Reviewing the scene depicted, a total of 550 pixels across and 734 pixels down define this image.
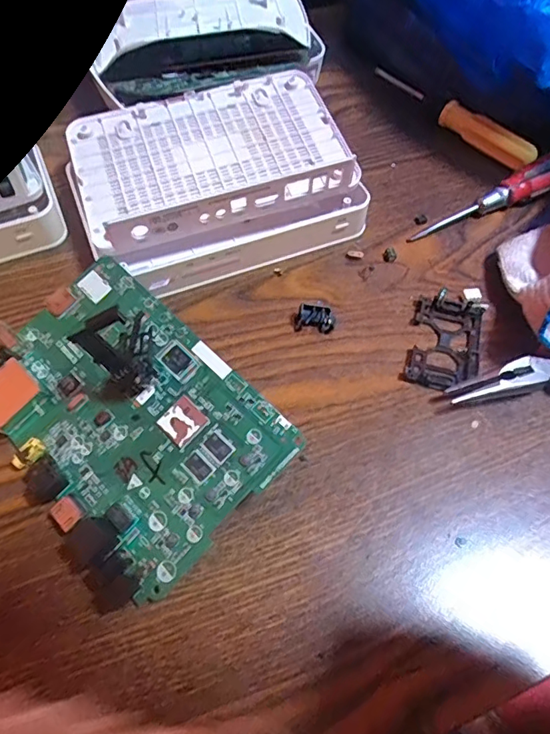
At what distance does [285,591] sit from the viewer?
0.23 meters

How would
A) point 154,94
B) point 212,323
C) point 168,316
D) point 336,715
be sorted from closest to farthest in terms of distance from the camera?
point 336,715
point 168,316
point 212,323
point 154,94

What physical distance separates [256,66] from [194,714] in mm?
400

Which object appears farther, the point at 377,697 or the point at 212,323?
the point at 212,323

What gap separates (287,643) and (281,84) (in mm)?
358

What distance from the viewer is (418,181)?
14.88 inches

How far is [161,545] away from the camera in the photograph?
0.23 meters

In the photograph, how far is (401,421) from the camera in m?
0.28

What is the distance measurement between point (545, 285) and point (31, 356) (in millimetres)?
284

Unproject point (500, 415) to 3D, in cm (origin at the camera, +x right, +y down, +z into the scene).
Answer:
(12.5, 2.7, 28.4)

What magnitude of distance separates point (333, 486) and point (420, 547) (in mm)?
50

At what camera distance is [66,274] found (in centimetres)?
32.3

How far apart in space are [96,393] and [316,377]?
0.12 m

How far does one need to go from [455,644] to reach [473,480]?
0.08 m

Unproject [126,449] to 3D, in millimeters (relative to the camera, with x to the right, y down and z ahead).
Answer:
(-74, 41, 254)

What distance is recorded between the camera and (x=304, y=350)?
30.3 centimetres

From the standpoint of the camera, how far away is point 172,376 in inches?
10.38

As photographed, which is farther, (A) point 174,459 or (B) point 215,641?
(A) point 174,459

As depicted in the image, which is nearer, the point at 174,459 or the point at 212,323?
the point at 174,459

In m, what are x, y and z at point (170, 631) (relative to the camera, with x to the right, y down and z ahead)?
(-0.046, 0.116, 0.225)

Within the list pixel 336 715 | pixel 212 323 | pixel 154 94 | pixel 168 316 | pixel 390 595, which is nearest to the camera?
pixel 336 715

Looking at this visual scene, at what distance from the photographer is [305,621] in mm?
229

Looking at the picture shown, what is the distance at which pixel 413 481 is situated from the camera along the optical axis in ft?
0.86
